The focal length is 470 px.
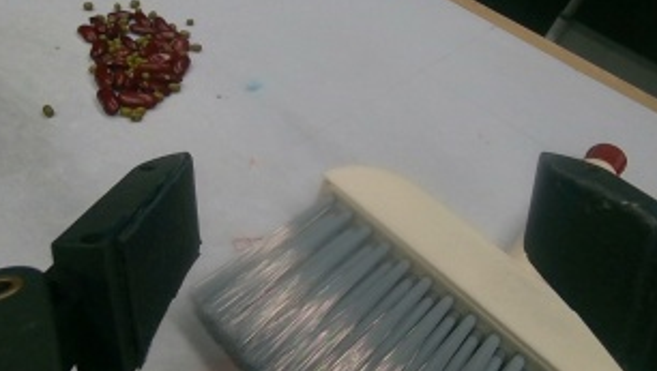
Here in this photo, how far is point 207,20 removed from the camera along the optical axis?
0.946 ft

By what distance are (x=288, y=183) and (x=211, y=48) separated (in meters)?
0.11

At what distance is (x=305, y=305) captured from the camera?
0.17 m

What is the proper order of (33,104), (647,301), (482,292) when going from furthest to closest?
(33,104), (482,292), (647,301)

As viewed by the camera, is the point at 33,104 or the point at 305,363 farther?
the point at 33,104

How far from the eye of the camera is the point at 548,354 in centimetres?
16.3

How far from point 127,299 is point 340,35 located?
0.29 metres

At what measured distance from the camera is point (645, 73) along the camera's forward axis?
1422 mm

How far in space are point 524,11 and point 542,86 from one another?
143.9 centimetres

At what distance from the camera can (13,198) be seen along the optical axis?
0.17 metres

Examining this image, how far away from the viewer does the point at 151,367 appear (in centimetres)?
14.0

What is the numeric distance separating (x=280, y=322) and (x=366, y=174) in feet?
0.25

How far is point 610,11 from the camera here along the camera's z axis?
140.3 cm

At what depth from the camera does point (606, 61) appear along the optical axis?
1.47 meters

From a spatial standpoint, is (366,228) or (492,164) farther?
(492,164)

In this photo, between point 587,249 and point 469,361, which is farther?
point 469,361

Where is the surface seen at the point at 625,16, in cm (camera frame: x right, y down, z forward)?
(89.6, -51.2, 138.2)

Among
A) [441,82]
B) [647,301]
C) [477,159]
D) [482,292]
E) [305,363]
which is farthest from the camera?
[441,82]

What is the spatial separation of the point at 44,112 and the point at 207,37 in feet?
0.35

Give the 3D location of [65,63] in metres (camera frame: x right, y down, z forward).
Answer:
(-0.128, -0.060, 0.224)

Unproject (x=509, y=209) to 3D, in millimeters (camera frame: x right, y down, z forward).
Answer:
(93, 12, 240)

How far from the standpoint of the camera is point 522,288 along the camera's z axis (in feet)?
0.60

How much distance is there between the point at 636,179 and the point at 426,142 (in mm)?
146
